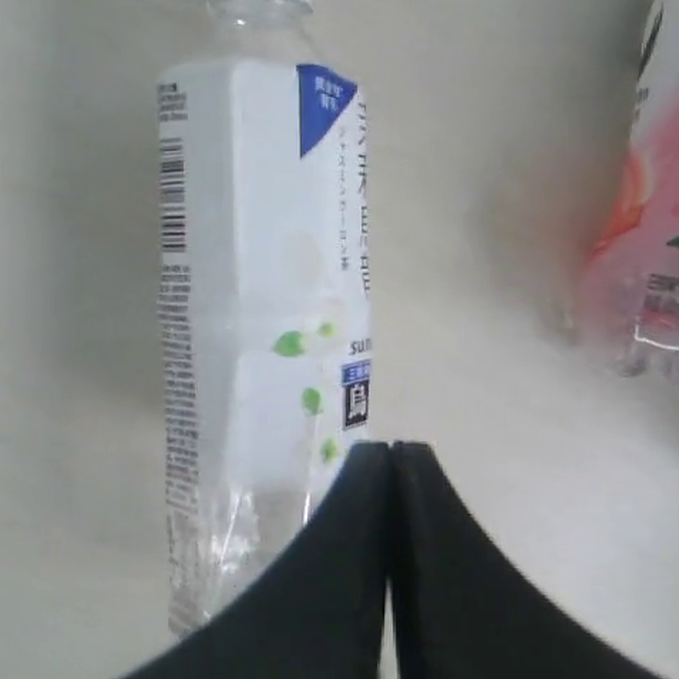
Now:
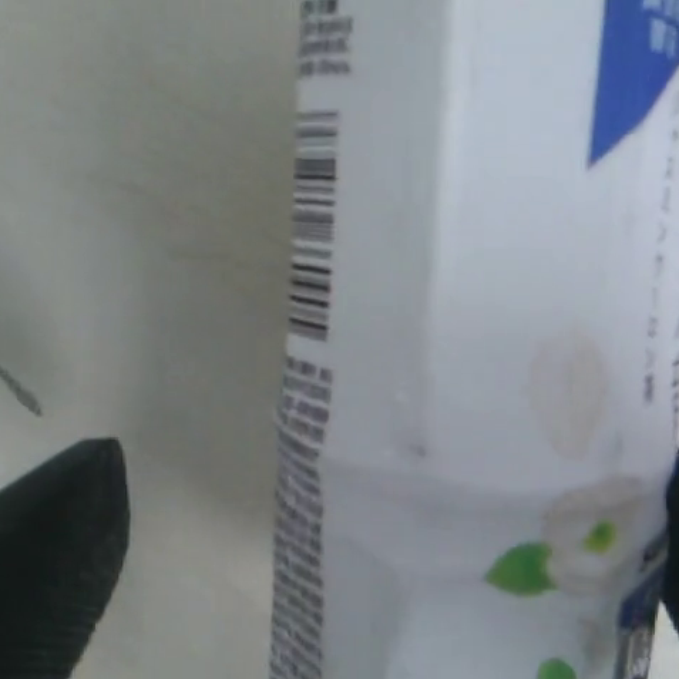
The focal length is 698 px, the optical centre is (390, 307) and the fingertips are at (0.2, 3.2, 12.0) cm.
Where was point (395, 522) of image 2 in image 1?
[227, 327]
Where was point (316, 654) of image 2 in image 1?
[192, 415]
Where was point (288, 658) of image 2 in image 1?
[177, 428]
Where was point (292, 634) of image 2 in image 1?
[178, 413]
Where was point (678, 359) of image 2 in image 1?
[364, 256]
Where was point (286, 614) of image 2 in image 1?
[174, 403]
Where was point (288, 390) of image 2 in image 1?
[165, 282]
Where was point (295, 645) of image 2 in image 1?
[180, 418]
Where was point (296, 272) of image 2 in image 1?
[165, 220]
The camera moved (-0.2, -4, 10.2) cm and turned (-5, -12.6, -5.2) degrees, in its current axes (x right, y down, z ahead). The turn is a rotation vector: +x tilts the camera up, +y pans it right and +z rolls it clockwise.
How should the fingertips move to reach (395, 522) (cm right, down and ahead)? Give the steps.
Same point in image 1: (227, 327)
Lens distortion: small
Without the rotation = (227, 327) rotated by (5, 12.6, 5.2) degrees = (385, 259)
Shift in y = 259 - 522 = -263 px
Pixels from centre = 259 - 307 = -48 px
Depth = (focal length * move down - pixels from centre * move ahead) / shift = (698 * (-4) - (-48) * 10.2) / (-263) = (-2792 - (-489.6)) / (-263) = -2302.4 / (-263) = 8.8 cm
Right of the camera = (x - centre x) * depth / focal length = (395 - 390) * 8.8 / 698 = 0.1 cm
Down from the camera = (y - centre y) * depth / focal length = (522 - 307) * 8.8 / 698 = 2.7 cm
Offset = (right, down, depth) - fingertips = (0.1, 2.7, 8.8) - (0.2, 3.2, 12.0) = (-0.1, -0.5, -3.2) cm
Between the fingers? maybe
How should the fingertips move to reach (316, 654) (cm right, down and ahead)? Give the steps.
Same point in image 1: (192, 415)
Lens distortion: small
Without the rotation = (192, 415) rotated by (5, 12.6, 5.2) degrees = (346, 340)
Shift in y = 340 - 654 = -314 px
Pixels from centre = 340 - 307 = 33 px
Depth = (focal length * move down - pixels from centre * move ahead) / shift = (698 * (-4) - 33 * 10.2) / (-314) = (-2792 - 336.6) / (-314) = -3128.6 / (-314) = 10.0 cm
Right of the camera = (x - centre x) * depth / focal length = (316 - 390) * 10.0 / 698 = -1.1 cm
Down from the camera = (y - centre y) * depth / focal length = (654 - 307) * 10.0 / 698 = 5.0 cm
Offset = (right, down, depth) - fingertips = (-1.1, 5.0, 10.0) - (0.2, 3.2, 12.0) = (-1.3, 1.8, -2.0) cm
Between the fingers? yes
